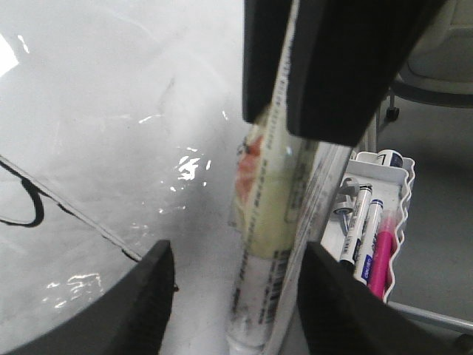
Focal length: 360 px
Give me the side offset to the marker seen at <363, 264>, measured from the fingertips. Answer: right: 0.135 m
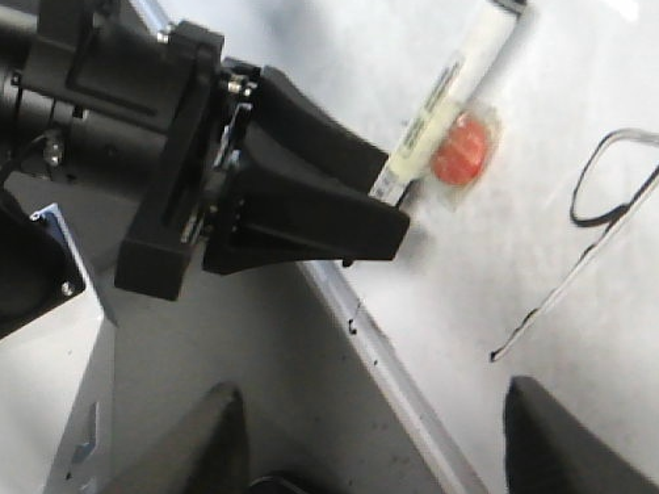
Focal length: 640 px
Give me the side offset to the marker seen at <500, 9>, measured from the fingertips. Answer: right: 0.044 m
